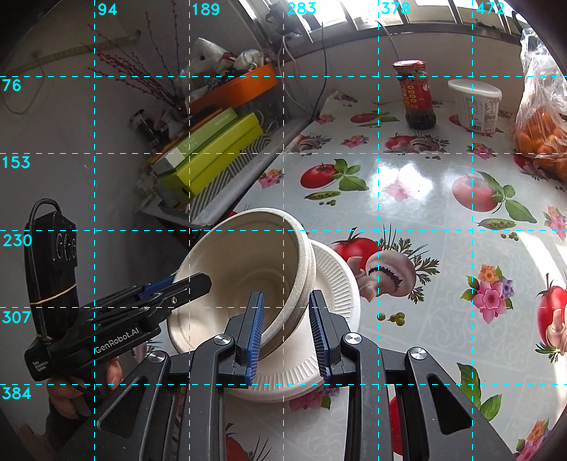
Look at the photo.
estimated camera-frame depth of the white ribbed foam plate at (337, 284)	20 centimetres.
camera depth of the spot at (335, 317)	10 centimetres.
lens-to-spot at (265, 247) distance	19 centimetres.
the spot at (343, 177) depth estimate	32 centimetres.
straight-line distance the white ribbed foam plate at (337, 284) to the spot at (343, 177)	19 centimetres.
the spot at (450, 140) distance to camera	27 centimetres.
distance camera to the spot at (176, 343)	14 centimetres.
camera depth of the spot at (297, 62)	48 centimetres.
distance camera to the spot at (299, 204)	33 centimetres.
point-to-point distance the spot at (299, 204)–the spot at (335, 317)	25 centimetres.
